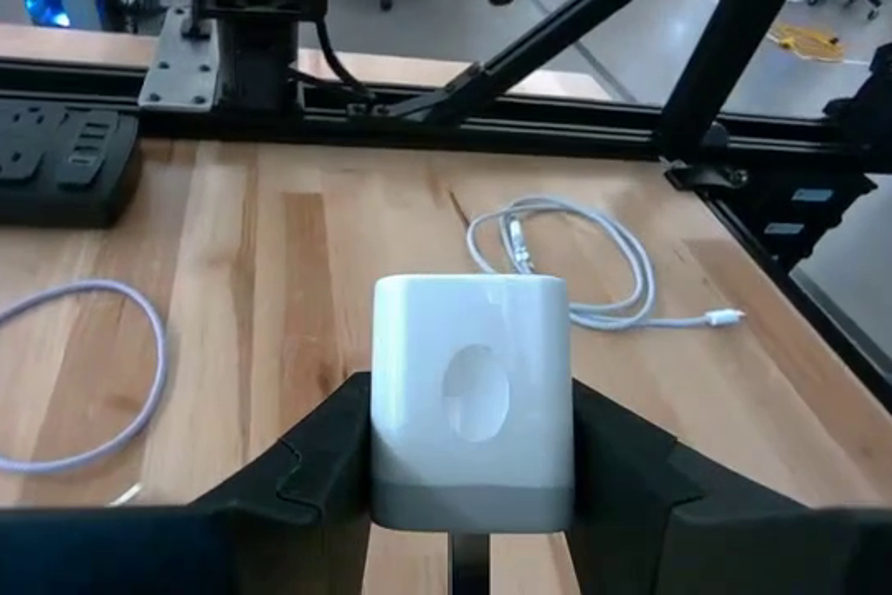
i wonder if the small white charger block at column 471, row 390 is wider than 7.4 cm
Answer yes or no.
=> No
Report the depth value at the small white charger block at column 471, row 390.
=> From where the picture was taken, the small white charger block at column 471, row 390 is about 81 mm away.
